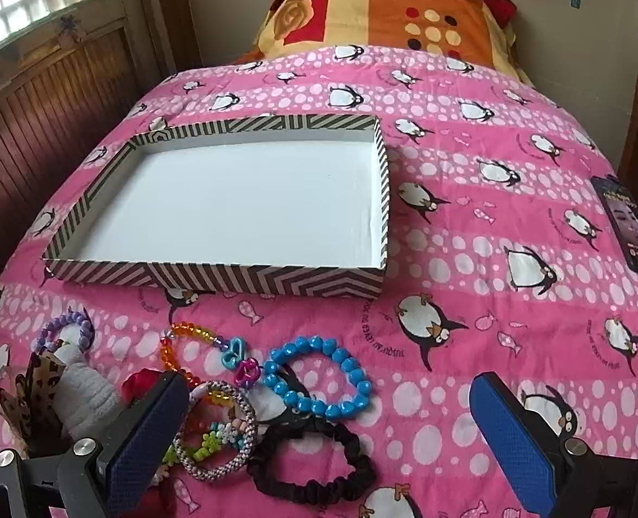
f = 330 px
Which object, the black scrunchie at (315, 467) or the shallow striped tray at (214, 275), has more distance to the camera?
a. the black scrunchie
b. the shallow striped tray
b
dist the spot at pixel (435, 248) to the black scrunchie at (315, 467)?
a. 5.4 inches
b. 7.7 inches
b
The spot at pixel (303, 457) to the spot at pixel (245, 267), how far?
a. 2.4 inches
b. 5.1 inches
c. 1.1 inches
b
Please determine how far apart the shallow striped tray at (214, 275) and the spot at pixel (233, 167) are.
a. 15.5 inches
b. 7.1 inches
b
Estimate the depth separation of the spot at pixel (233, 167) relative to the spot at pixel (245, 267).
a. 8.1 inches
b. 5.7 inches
b
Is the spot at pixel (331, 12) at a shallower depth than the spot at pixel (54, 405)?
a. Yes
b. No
b
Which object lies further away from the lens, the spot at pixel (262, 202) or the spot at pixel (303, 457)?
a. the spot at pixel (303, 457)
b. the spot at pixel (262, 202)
b
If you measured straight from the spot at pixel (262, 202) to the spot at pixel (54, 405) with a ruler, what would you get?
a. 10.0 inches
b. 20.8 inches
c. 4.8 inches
a
